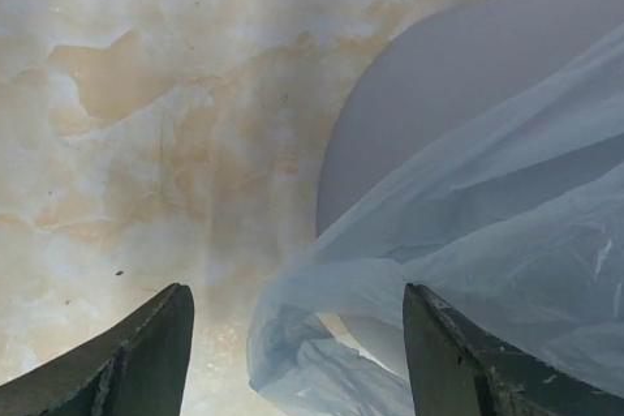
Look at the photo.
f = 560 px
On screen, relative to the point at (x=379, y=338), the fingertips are higher.
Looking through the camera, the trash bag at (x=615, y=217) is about 5.3 inches away.
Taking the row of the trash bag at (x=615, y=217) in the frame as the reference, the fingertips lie below it.
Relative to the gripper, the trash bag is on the right.
